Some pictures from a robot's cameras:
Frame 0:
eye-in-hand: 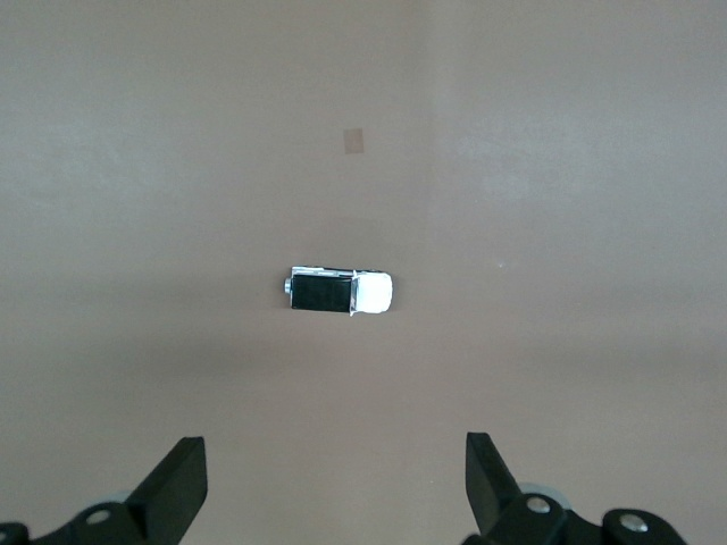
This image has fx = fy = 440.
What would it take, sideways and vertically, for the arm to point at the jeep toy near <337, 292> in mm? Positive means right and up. (-25, 13)
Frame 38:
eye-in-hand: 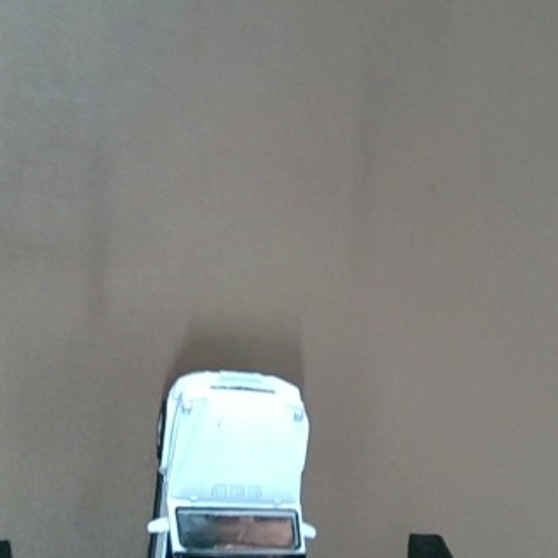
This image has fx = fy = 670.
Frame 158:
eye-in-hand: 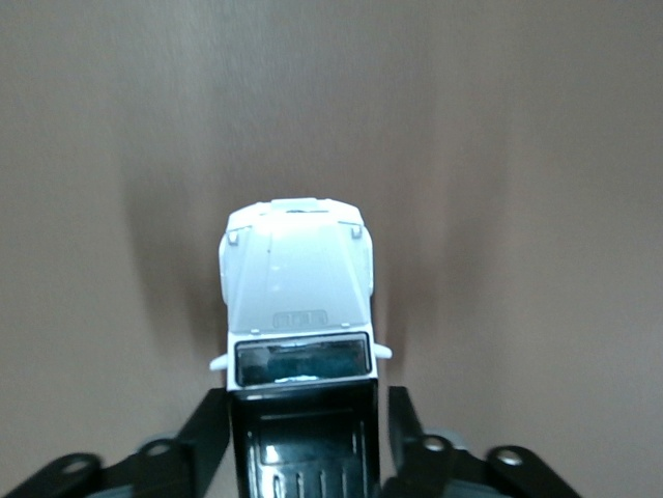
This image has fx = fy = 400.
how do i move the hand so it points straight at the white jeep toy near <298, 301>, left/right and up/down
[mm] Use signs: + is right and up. (-1, 50)
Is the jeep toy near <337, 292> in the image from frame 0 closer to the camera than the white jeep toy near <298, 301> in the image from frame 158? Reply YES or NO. NO.
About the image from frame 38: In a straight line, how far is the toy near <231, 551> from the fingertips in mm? 50
